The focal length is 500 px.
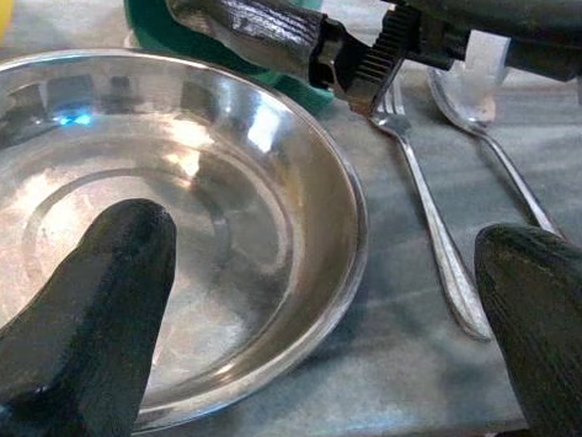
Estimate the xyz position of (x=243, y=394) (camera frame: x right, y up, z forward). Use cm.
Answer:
(-1.2, -4.4, 12.6)

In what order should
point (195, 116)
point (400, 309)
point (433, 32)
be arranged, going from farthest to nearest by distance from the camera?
point (195, 116), point (400, 309), point (433, 32)

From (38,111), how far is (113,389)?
0.161m

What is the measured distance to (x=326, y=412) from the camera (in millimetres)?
156

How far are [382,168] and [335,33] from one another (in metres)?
0.103

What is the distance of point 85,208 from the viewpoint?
0.622ft

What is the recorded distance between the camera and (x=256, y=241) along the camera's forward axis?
0.194 m

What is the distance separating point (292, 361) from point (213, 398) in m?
0.024

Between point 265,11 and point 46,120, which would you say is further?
point 46,120

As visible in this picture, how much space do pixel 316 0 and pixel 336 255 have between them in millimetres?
140

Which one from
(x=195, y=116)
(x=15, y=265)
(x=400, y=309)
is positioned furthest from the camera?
(x=195, y=116)

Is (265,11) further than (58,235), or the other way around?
(58,235)

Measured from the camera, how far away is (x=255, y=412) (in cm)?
15.1

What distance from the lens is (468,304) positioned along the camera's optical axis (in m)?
0.194

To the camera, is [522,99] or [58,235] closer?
[58,235]

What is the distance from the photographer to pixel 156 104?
0.217 m

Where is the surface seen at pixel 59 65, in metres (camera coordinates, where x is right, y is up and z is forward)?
(-0.093, 0.062, 0.198)

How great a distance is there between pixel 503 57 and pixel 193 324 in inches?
4.95

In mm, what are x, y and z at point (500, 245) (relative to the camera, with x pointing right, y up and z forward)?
(39, -5, 92)

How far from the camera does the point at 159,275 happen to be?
9.0 cm

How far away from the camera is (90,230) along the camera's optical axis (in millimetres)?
86

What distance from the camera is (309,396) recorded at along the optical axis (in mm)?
158
